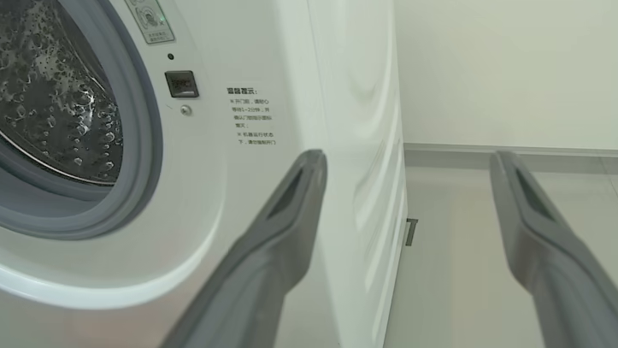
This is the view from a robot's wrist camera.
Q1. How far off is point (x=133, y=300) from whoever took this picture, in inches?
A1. 19.3in

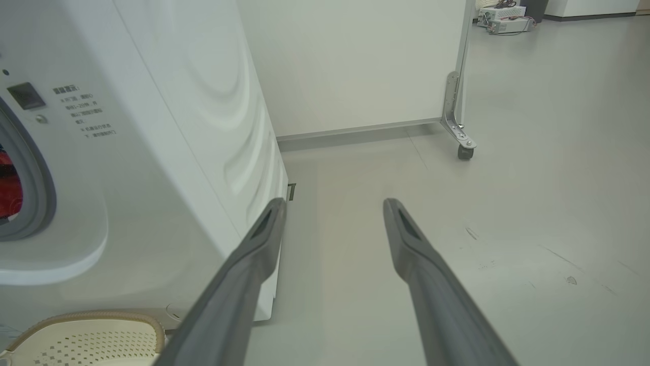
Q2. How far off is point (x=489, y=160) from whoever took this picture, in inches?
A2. 32.4in

